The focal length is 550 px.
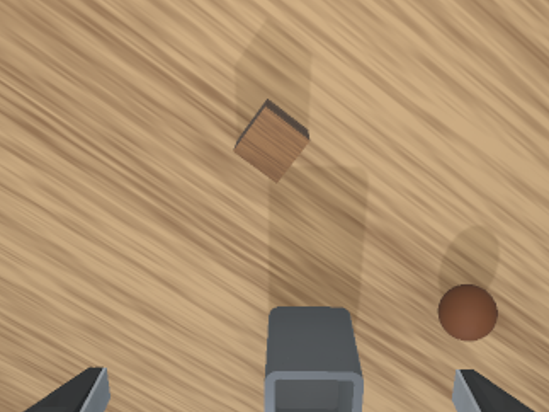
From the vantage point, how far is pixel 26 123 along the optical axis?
1.293 ft

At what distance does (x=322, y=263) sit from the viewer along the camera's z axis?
16.67 inches

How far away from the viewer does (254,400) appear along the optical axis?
0.47 meters

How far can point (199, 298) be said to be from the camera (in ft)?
1.43

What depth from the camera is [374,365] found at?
17.80 inches

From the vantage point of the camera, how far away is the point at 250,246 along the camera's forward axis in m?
0.42

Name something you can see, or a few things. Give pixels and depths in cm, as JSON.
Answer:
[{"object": "block", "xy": [272, 142], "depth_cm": 35.8}, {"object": "bin", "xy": [311, 402], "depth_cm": 46.2}, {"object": "ball", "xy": [468, 312], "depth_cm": 39.0}]

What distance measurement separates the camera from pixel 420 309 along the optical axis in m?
0.43
